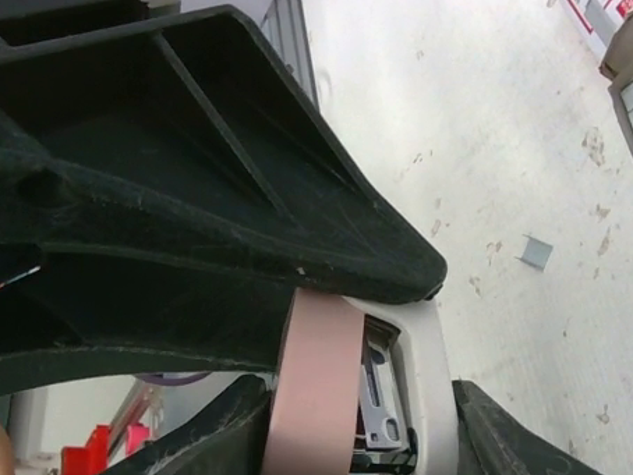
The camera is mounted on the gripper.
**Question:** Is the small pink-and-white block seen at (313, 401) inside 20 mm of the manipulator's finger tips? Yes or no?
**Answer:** No

